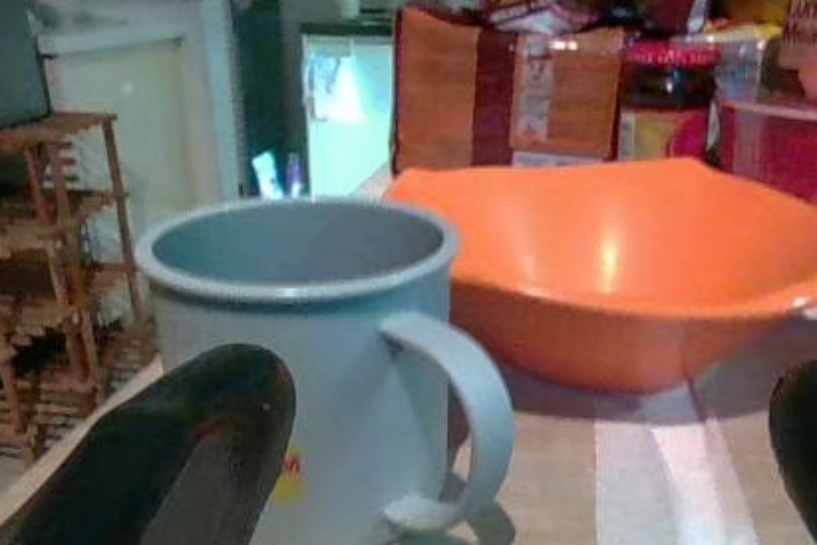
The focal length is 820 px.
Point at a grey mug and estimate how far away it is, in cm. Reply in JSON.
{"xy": [311, 368], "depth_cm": 19.0}
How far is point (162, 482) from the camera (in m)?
0.068
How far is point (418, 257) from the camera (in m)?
0.234
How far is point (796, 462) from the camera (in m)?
0.099
